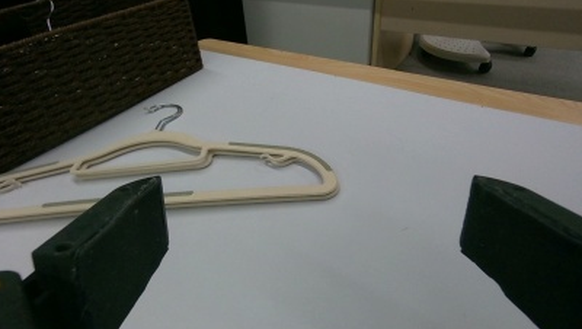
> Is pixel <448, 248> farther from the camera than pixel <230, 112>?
No.
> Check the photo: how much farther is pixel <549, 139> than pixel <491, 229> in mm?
243
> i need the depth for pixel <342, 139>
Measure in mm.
357
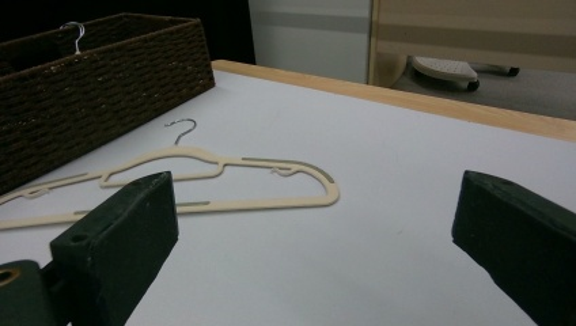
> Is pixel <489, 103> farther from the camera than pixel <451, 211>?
Yes.
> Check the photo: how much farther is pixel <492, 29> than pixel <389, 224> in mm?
888
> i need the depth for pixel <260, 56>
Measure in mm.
1744
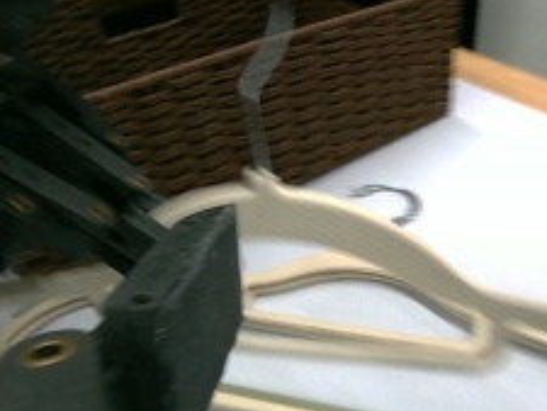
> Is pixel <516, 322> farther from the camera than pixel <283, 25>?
No.
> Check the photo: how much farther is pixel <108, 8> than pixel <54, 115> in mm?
329
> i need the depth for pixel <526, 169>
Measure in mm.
398
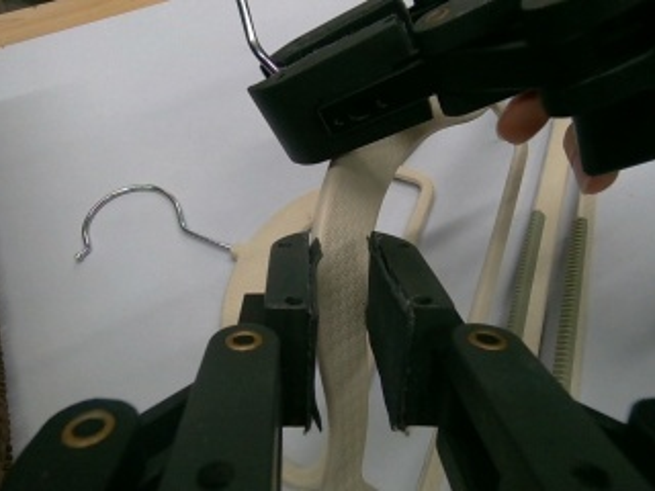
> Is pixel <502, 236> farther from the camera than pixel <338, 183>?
Yes.
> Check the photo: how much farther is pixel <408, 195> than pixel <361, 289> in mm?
127
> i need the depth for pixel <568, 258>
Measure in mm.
208
